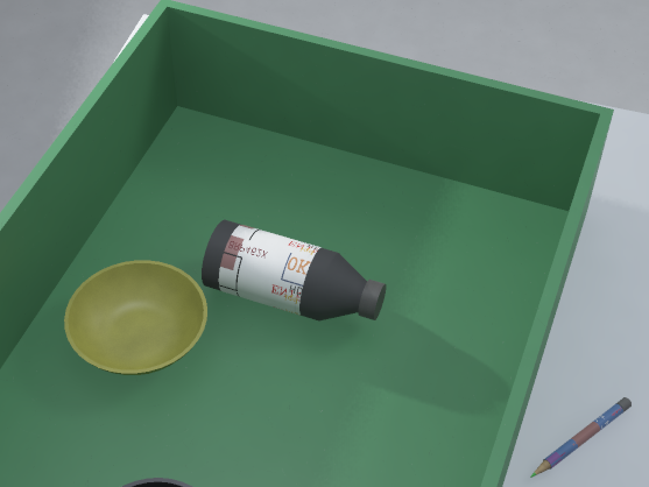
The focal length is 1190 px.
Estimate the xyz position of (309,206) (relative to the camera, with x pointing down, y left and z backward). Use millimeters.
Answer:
(-32, 13, -1039)

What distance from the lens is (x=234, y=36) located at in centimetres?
103.1

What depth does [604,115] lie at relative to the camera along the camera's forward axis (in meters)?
0.949

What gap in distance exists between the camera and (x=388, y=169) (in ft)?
3.512

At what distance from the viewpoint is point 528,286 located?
3.228ft

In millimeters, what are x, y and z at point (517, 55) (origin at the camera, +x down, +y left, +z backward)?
(-352, -362, -2226)

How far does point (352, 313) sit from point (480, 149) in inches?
7.40

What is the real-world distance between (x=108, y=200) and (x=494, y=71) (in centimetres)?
129.8

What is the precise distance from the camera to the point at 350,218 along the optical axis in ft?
3.381

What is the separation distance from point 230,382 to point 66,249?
0.601 feet

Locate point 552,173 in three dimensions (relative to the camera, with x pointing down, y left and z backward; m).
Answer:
(-0.060, -0.194, -1.014)

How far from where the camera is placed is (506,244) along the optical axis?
1014 millimetres

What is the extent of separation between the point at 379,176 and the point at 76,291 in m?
0.294

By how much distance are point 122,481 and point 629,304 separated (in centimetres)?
43.0

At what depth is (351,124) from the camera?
3.469 ft

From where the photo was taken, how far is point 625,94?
7.078ft

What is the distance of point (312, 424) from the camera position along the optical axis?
2.929 feet
